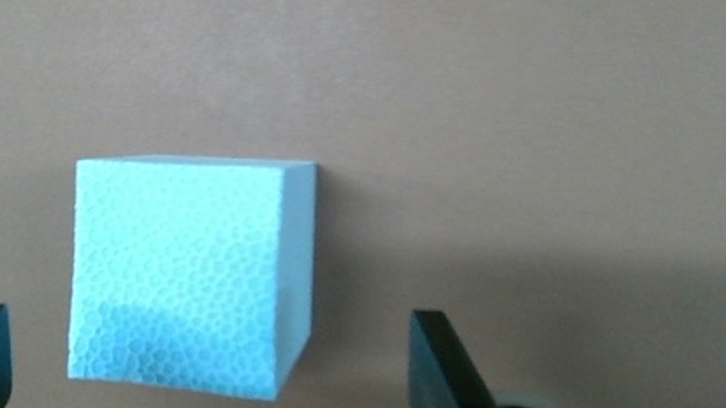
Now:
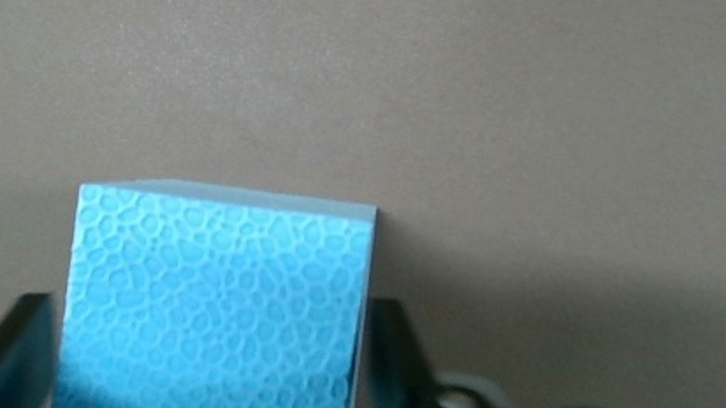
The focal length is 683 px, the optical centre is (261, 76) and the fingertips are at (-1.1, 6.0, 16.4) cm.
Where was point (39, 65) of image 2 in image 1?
[41, 64]
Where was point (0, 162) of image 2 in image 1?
[16, 143]
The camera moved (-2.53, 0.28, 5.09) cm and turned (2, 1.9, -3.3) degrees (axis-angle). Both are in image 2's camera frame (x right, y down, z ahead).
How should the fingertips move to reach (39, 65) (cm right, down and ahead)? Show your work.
Same point in image 1: (41, 64)
Lens distortion: small
Corrected for the turn = (41, 64) rotated by (-2, -1.9, 3.3) degrees = (16, 74)
Shift in x = 16 - 39 = -23 px
Pixels from centre = 16 - 261 = -245 px
Depth = (focal length · move right - pixels from centre · move ahead) / shift = (683 · (-2.53) - (-245) · 5.09) / (-23) = (-1727.99 - (-1247.05)) / (-23) = -480.94 / (-23) = 20.9 cm
Right of the camera = (x - centre x) · depth / focal length = (39 - 261) · 20.9 / 683 = -6.8 cm
Down from the camera = (y - centre y) · depth / focal length = (65 - 76) · 20.9 / 683 = -0.3 cm
From the fingertips = (right, down, depth) - fingertips = (-6.8, -0.3, 20.9) - (-1.1, 6.0, 16.4) = (-5.7, -6.3, 4.5) cm
Between the fingers? no
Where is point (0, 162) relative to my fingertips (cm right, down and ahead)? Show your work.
Same point in image 1: (16, 143)
Lens distortion: small
Corrected for the turn = (16, 143) rotated by (-2, -1.9, 3.3) degrees = (-15, 153)
Shift in x = -15 - 0 = -15 px
Pixels from centre = -15 - 261 = -276 px
Depth = (focal length · move right - pixels from centre · move ahead) / shift = (683 · (-2.53) - (-276) · 5.09) / (-15) = (-1727.99 - (-1404.84)) / (-15) = -323.15 / (-15) = 21.5 cm
Right of the camera = (x - centre x) · depth / focal length = (0 - 261) · 21.5 / 683 = -8.2 cm
Down from the camera = (y - centre y) · depth / focal length = (162 - 76) · 21.5 / 683 = 2.7 cm
From the fingertips = (right, down, depth) - fingertips = (-8.2, 2.7, 21.5) - (-1.1, 6.0, 16.4) = (-7.1, -3.3, 5.1) cm
Between the fingers? no
